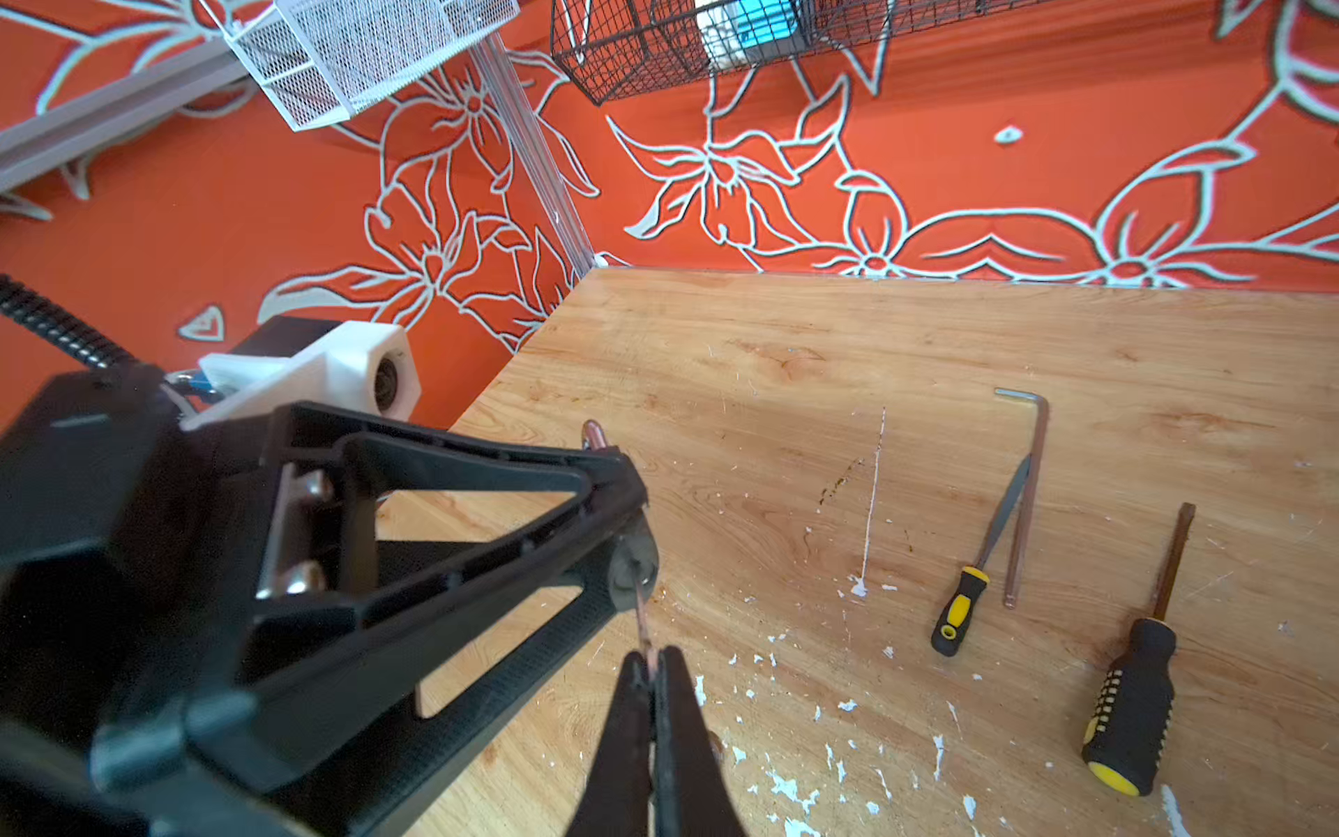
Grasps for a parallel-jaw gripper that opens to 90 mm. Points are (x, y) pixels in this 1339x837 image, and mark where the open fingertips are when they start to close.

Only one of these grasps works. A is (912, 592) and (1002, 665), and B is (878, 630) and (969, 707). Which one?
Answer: A

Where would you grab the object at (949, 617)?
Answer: [[934, 591], [993, 624]]

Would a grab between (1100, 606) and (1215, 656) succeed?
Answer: No

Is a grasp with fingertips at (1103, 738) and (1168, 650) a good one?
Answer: No

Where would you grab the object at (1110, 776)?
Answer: [[1075, 672], [1193, 739]]

